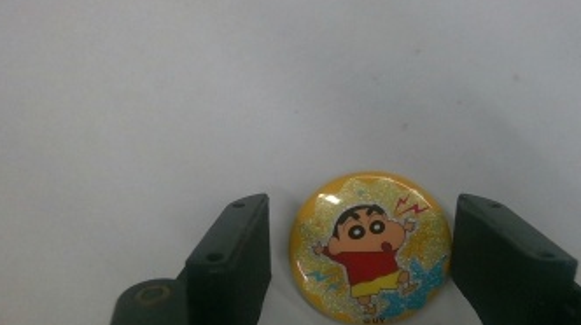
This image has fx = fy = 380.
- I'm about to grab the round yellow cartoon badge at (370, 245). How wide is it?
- approximately 0.042 m
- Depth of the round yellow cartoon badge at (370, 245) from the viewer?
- approximately 0.100 m
